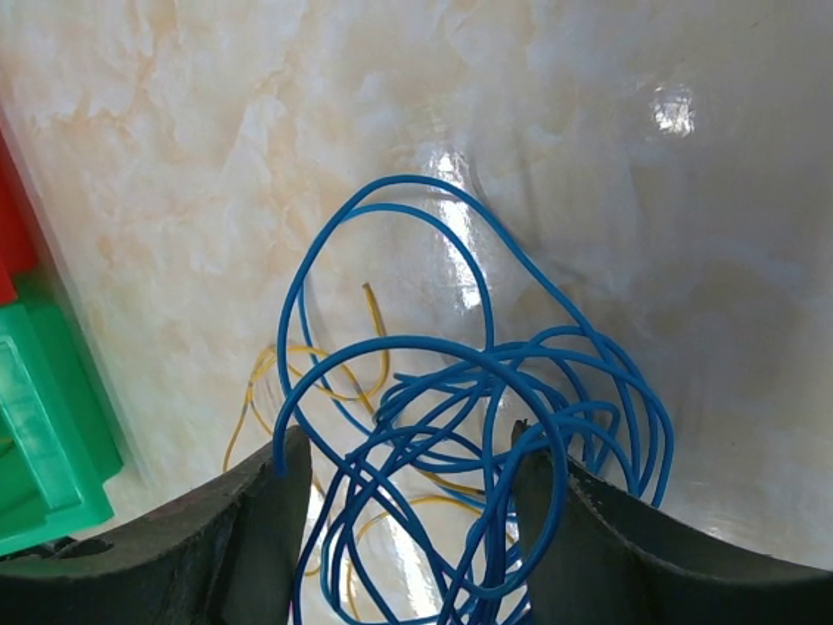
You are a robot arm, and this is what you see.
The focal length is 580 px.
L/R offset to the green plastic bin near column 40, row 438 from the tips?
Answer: 18.5 centimetres left.
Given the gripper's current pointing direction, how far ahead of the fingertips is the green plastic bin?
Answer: 7.0 centimetres.
